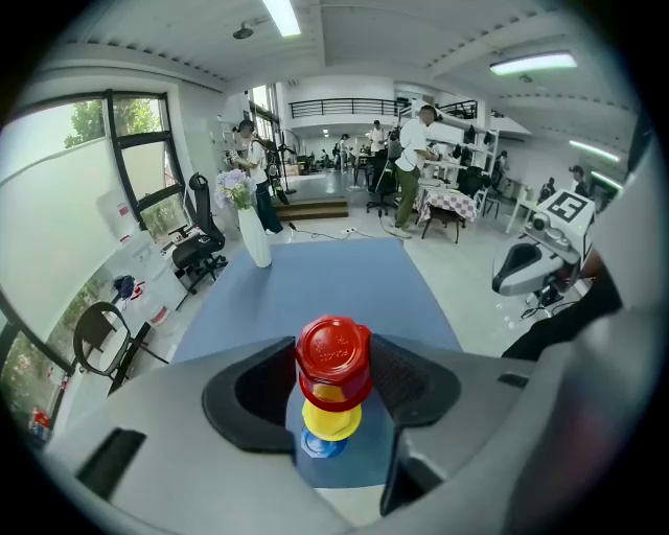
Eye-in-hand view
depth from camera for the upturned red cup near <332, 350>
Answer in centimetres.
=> Approximately 9.5 cm.
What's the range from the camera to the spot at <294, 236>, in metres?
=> Approximately 2.338 m.
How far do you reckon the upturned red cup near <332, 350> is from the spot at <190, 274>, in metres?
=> Approximately 2.202 m.
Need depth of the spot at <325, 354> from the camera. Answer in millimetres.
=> Approximately 94 mm.
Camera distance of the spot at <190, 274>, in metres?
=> Approximately 1.512 m.
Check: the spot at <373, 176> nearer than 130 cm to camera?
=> No.
